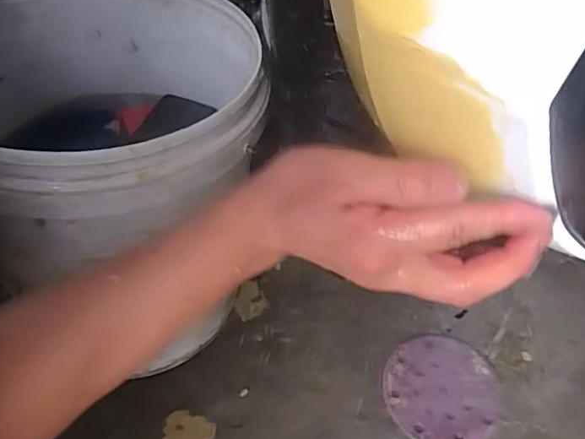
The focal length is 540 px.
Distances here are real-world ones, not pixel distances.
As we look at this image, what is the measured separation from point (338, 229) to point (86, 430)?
497 mm

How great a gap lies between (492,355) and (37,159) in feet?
1.93

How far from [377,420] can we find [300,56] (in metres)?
0.44

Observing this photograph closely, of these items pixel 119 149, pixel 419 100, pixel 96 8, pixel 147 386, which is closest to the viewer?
pixel 419 100

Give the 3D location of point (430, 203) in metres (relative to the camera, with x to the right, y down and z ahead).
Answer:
(0.067, -0.008, 0.257)

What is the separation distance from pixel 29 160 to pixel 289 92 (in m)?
0.22

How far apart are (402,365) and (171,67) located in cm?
47.2

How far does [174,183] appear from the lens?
1.420ft

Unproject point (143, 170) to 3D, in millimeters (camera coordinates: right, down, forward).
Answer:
(-112, -38, 413)

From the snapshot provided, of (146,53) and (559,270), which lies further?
(559,270)

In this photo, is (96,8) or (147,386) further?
(147,386)

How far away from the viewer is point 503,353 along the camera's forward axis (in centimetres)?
70.9

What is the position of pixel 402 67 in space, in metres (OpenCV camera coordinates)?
(0.052, -0.071, 0.245)

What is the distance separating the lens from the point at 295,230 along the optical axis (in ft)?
0.92

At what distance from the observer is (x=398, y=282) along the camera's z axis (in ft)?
0.90

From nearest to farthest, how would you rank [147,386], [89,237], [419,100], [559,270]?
1. [419,100]
2. [89,237]
3. [147,386]
4. [559,270]

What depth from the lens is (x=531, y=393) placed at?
67.7 cm

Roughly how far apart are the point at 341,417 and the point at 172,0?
517 mm

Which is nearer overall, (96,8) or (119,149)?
(119,149)

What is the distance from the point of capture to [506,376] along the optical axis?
69.0 centimetres

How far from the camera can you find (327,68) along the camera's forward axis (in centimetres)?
42.5

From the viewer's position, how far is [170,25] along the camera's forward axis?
0.61 metres

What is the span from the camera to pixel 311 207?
269 millimetres
